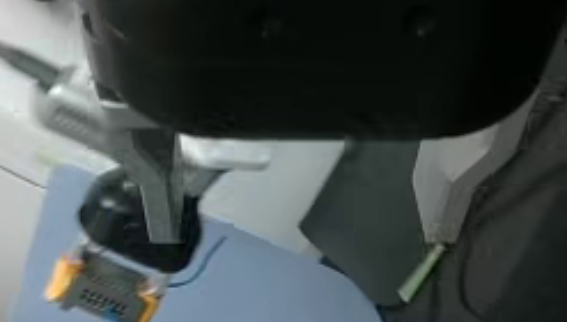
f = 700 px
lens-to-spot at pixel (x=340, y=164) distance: 1506 millimetres
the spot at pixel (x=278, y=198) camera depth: 1488 millimetres
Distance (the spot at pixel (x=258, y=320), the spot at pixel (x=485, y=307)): 362 millimetres
